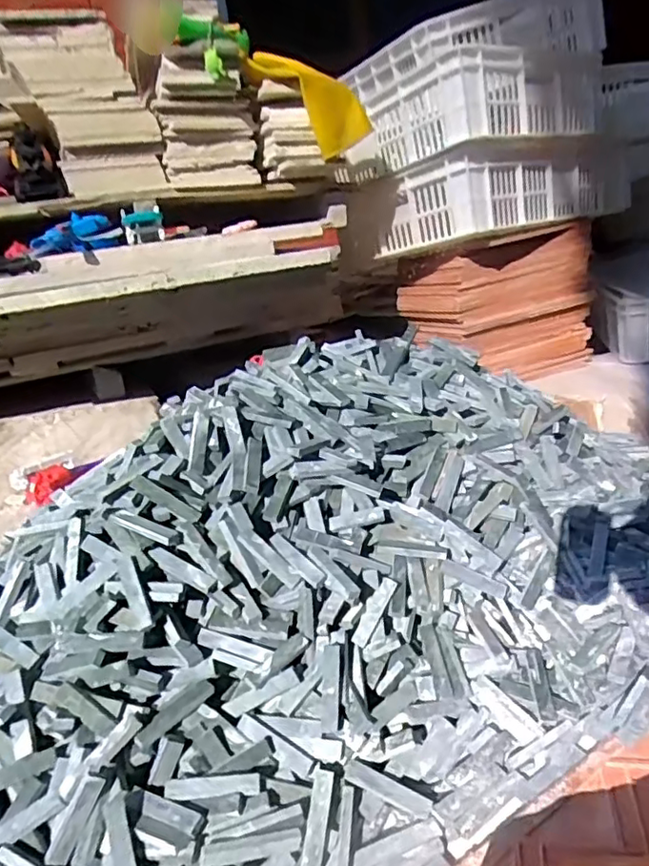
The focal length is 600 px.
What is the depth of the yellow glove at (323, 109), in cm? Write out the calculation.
Endpoints: (255, 51), (347, 151)
Actual size ≈ 20.5 cm
Size in pixels = √((347 − 255)² + (151 − 51)²) = 136 px
Depth = focal length × actual size ÷ size in pixels = 600 × 20.5 ÷ 136 = 90.4 cm
